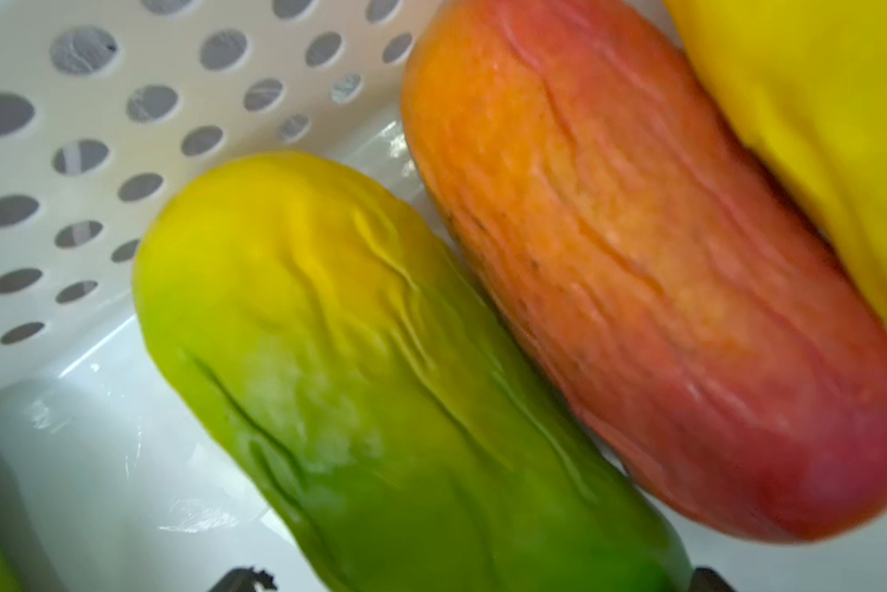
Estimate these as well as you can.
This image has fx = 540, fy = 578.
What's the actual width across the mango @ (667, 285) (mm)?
48 mm
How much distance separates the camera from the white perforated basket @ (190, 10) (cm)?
Looks like 8.2 cm.
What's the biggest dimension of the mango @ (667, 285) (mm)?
Looks like 105 mm.
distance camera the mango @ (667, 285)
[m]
I'd say 0.085 m.
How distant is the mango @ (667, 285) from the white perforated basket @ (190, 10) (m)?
0.083 m or so.
